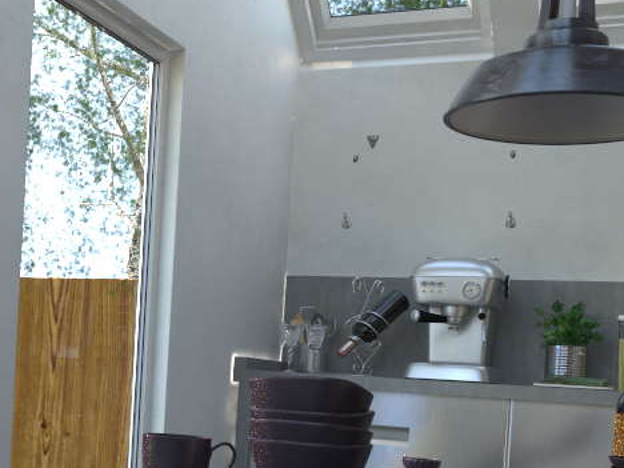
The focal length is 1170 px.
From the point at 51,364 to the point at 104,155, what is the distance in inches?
28.4

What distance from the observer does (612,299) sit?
4717 millimetres

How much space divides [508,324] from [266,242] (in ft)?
3.35

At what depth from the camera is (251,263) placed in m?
4.74

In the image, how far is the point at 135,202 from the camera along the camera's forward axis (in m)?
3.92

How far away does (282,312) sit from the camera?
16.7 ft

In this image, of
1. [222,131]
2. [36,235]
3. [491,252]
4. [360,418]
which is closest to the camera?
[360,418]

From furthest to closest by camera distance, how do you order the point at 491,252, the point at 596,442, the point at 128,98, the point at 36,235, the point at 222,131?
1. the point at 491,252
2. the point at 222,131
3. the point at 596,442
4. the point at 128,98
5. the point at 36,235

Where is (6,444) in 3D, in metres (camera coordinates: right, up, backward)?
(-0.81, -0.55, -3.00)

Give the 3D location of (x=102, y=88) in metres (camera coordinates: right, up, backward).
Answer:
(-0.65, 0.45, -3.70)

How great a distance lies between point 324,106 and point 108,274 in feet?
5.77

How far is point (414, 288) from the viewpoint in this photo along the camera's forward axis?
4.58 m

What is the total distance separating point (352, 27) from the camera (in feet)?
17.2

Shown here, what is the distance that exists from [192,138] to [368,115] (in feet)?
3.81

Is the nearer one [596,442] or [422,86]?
[596,442]

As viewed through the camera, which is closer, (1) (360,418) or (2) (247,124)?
(1) (360,418)

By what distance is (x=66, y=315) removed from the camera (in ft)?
11.4

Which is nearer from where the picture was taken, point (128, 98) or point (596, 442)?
point (128, 98)

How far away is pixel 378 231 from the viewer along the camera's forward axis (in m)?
5.05

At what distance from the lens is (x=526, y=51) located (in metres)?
2.24

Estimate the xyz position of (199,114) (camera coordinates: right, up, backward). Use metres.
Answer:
(-0.40, 0.42, -4.24)

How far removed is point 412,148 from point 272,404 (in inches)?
129

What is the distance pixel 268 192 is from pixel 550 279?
1161 mm
